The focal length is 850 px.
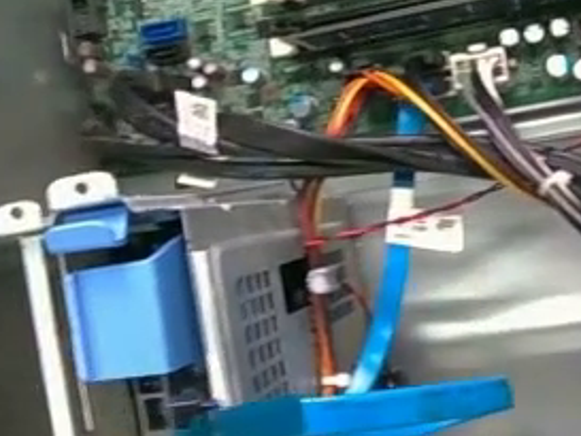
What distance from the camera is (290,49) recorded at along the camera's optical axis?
309 millimetres

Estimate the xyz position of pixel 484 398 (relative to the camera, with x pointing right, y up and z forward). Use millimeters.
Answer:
(43, -40, 184)

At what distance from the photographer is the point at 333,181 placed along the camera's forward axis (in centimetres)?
33.1

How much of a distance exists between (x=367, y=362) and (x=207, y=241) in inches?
3.34

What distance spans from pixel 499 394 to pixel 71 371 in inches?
4.01

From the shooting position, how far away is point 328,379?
270mm

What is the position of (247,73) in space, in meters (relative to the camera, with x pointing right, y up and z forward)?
(-0.015, 0.055, 0.328)

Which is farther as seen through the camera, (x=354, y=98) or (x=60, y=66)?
(x=60, y=66)

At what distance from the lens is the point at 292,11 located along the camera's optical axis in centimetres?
32.4

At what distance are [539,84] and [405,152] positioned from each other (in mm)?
69

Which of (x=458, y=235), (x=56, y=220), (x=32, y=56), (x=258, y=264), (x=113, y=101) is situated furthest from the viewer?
(x=32, y=56)

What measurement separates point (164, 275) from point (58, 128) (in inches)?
5.85

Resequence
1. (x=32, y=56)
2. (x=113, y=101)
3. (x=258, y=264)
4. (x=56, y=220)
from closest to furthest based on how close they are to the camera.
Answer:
1. (x=56, y=220)
2. (x=258, y=264)
3. (x=113, y=101)
4. (x=32, y=56)

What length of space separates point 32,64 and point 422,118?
144 millimetres

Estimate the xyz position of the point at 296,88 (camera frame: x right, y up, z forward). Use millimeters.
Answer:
(3, 50, 330)

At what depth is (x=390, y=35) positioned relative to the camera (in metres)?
0.305

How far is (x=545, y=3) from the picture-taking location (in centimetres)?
29.2

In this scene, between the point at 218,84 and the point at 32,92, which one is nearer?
the point at 32,92

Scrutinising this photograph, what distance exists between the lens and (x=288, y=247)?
0.863ft

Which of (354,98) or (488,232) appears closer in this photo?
(354,98)

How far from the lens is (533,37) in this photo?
28.9cm

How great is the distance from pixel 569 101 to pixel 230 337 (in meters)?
0.161

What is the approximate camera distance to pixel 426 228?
0.898 ft
